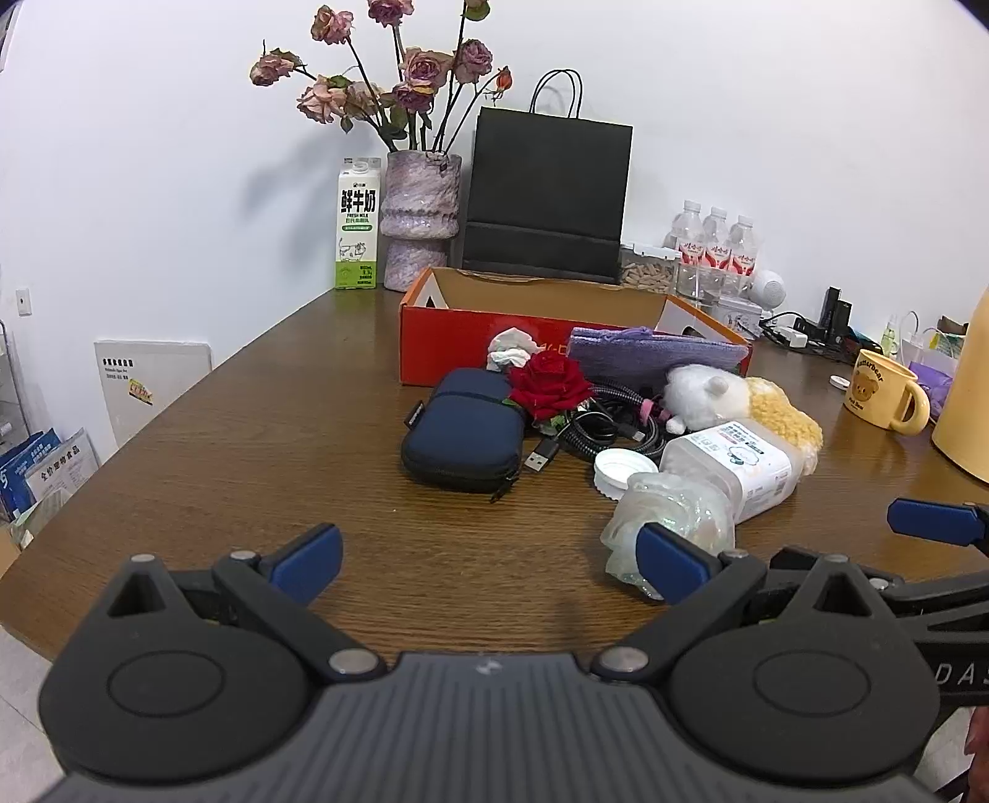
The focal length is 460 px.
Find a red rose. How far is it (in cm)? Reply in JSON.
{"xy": [551, 386], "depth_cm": 32.0}
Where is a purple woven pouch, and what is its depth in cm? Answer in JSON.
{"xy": [636, 358], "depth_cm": 34.4}
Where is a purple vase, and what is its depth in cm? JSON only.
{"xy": [420, 207], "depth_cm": 68.4}
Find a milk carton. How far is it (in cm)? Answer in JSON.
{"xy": [358, 193], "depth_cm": 69.8}
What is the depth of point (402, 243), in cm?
72.7
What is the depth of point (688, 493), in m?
0.187
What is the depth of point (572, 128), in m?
0.639
